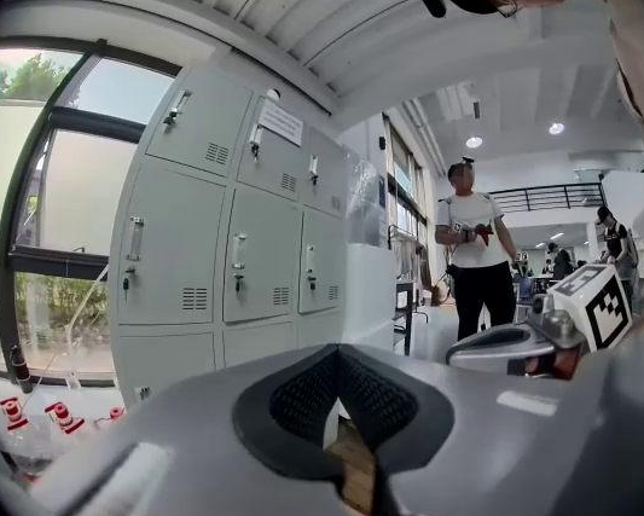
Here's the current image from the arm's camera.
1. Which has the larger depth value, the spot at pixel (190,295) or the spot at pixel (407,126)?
the spot at pixel (407,126)
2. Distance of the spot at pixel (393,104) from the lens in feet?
4.2 ft
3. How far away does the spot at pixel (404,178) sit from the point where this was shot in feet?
13.0 ft
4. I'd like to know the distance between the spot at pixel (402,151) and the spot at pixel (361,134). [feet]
10.0 ft
